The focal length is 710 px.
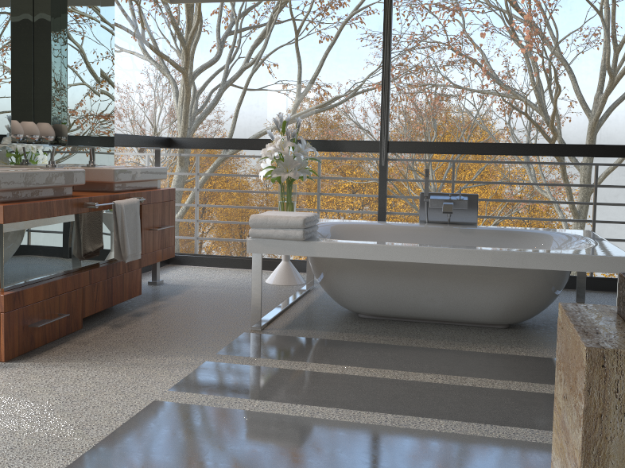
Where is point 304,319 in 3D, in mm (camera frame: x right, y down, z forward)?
(-49, 499, 4134)

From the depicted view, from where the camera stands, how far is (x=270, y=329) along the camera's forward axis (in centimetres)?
389

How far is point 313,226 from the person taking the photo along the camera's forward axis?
3.92 meters

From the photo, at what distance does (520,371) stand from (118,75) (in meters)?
5.07

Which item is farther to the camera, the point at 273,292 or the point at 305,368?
the point at 273,292

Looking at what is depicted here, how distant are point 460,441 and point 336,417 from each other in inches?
17.9

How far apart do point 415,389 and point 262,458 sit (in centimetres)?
91

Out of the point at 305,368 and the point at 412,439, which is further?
the point at 305,368

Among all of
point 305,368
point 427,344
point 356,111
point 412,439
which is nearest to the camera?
point 412,439

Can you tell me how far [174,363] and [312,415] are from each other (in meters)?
0.86

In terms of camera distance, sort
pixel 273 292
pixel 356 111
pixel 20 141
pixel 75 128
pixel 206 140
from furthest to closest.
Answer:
pixel 356 111 → pixel 206 140 → pixel 273 292 → pixel 75 128 → pixel 20 141

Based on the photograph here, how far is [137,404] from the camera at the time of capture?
2697 mm

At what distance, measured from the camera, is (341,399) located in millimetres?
2816

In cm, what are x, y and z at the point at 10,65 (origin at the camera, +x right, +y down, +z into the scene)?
(-163, -91, 377)

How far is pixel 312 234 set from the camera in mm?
3885

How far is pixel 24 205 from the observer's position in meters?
3.24

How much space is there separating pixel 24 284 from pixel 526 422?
7.61ft

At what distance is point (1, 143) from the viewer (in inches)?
147

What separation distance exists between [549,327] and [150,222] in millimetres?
2517

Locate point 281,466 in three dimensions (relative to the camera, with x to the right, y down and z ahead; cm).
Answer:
(-10, 72, 220)

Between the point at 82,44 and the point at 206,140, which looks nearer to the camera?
the point at 82,44

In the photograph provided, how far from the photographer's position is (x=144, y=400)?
8.99 ft

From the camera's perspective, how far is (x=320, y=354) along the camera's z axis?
3426mm
